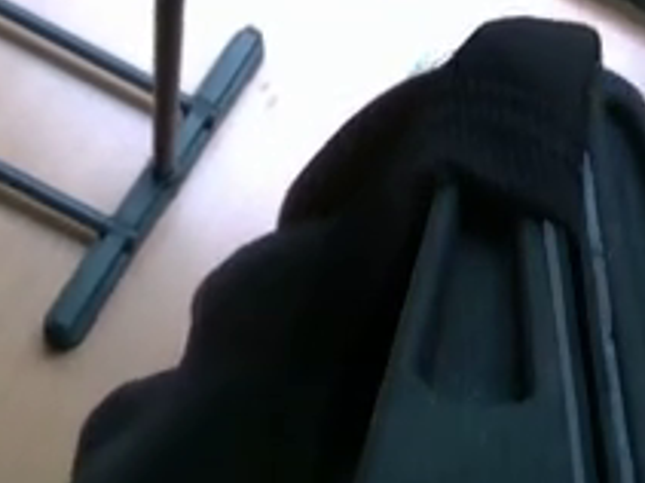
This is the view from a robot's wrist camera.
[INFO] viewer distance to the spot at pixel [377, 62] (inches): 48.5
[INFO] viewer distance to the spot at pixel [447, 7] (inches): 50.1
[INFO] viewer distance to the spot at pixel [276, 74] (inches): 47.5
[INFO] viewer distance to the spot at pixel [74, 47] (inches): 46.0
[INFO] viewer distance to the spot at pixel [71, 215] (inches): 44.5
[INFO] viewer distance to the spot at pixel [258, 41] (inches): 46.7
